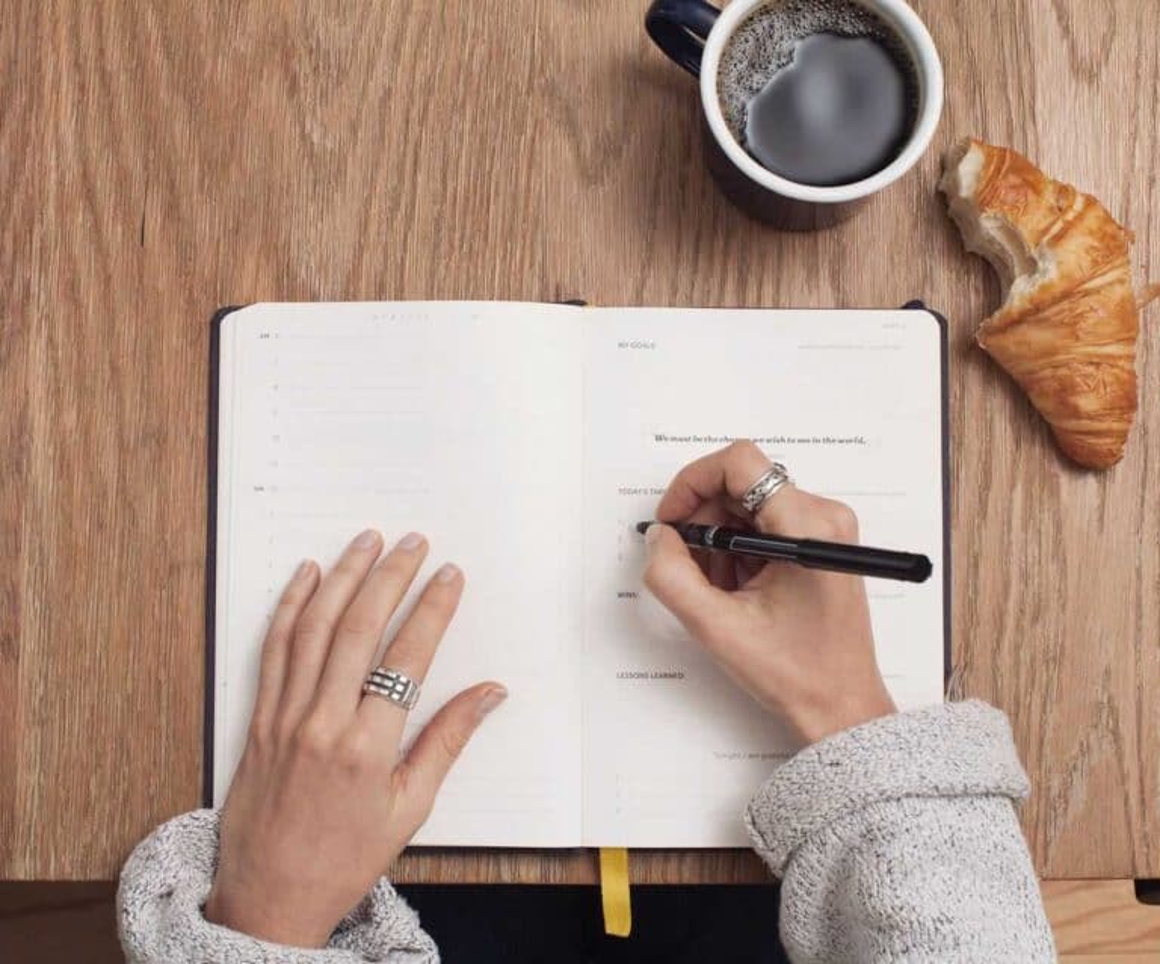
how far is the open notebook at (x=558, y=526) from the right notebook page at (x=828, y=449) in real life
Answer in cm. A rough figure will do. ~11 cm
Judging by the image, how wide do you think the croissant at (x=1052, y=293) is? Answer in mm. About 65 mm across.
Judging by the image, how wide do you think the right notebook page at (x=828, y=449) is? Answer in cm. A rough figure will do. Best guess: 15 cm.
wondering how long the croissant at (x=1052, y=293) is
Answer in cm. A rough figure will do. Somewhere around 13 cm.
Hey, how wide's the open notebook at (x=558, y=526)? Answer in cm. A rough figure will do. Approximately 29 cm.
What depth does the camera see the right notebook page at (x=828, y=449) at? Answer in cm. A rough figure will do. Somewhere near 58 cm.
